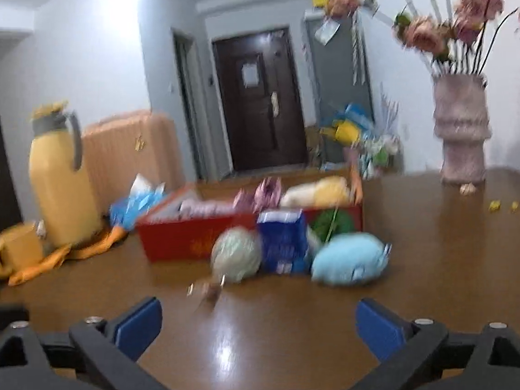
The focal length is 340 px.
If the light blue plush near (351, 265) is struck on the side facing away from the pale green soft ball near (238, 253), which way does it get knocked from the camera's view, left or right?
left
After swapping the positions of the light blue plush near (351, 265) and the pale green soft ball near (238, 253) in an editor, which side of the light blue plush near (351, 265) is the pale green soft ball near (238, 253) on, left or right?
right
